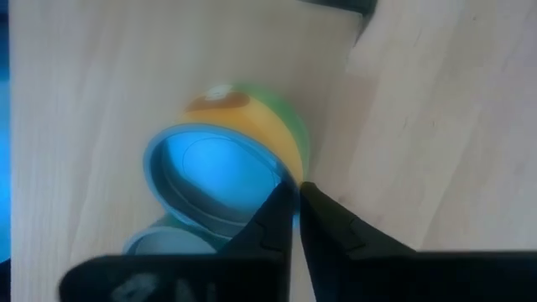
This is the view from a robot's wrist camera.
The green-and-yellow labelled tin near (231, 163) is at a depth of 11 cm.
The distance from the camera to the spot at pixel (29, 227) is 19 cm.
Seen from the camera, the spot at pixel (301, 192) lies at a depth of 10 cm.
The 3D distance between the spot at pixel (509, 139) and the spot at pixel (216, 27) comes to 27 cm.
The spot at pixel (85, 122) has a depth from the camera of 16 cm.
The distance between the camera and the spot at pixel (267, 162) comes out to 10 cm.
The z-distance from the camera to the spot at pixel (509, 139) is 24 cm.
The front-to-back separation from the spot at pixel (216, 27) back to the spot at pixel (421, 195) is 14 cm.
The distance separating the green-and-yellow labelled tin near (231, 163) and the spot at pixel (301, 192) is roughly 3 cm.
